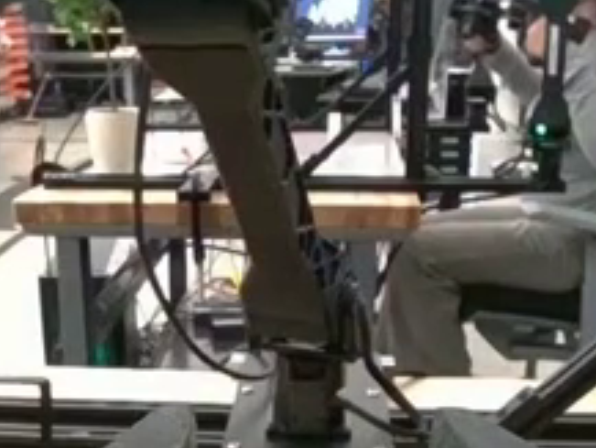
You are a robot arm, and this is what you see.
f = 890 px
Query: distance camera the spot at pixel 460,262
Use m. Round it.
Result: 1.72 m, roughly.
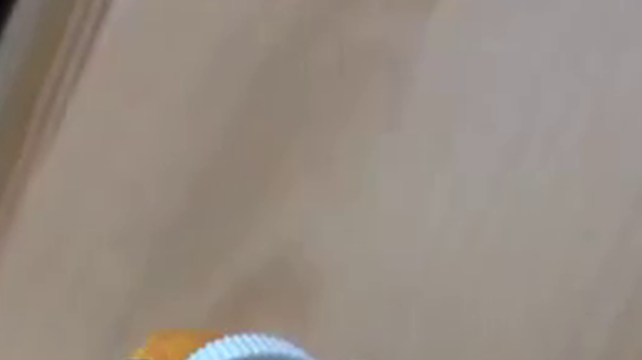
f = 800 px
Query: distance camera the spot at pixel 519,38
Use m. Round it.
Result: 0.20 m, roughly.
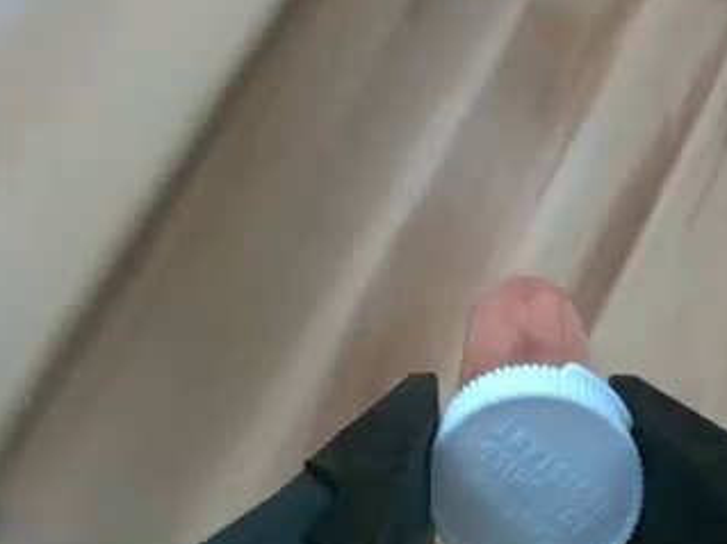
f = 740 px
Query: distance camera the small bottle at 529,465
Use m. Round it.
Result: 0.08 m, roughly.
